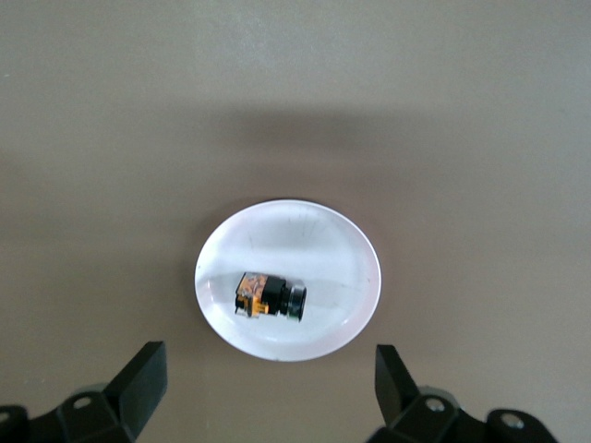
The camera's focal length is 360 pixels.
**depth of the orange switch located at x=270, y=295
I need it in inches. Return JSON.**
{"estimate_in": 13.4}

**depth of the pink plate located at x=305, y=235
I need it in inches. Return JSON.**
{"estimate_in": 13.9}

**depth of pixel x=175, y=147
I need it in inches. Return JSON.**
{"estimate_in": 12.7}

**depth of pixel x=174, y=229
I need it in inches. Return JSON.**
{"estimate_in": 13.9}

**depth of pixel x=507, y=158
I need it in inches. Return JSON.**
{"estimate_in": 13.0}

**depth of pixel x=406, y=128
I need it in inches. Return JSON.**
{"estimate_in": 12.5}

